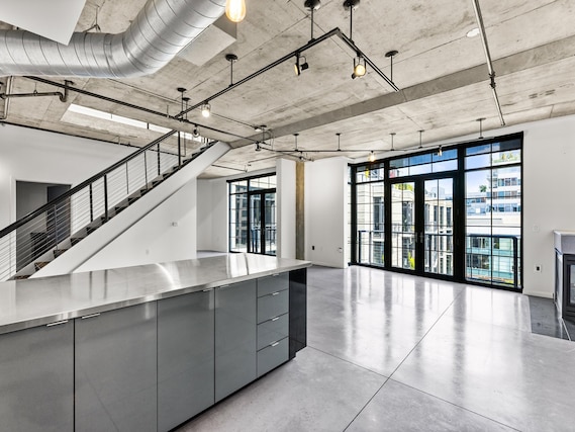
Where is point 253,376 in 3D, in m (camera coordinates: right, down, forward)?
(-0.29, 1.34, 2.35)

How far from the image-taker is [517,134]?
5710 millimetres

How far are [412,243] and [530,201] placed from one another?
246 cm

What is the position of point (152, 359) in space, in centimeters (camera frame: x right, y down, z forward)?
(-81, 86, 166)

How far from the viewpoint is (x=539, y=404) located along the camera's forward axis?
2.32m

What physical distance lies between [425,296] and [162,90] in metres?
5.68

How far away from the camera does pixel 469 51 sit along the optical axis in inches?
134

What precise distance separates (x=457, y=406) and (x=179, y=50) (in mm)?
3561

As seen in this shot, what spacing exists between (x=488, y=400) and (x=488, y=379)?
0.35 meters

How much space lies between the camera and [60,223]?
6143 mm

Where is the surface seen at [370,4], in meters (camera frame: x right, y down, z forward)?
(0.75, -1.92, 2.61)

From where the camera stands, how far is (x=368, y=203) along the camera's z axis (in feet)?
27.3

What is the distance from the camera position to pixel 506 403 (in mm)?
2319

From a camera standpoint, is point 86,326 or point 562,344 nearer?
point 86,326

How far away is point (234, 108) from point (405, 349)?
4407 millimetres

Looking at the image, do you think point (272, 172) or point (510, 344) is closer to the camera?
point (510, 344)

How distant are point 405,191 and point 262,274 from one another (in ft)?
20.2

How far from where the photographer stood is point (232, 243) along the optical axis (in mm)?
11369

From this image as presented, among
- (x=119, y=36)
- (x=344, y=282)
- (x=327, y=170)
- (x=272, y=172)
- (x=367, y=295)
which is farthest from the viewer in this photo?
(x=272, y=172)

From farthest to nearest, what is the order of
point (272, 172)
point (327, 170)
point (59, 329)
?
point (272, 172) > point (327, 170) > point (59, 329)

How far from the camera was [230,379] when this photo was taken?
215 cm

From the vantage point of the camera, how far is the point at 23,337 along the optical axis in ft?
4.00

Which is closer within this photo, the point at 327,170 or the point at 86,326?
the point at 86,326
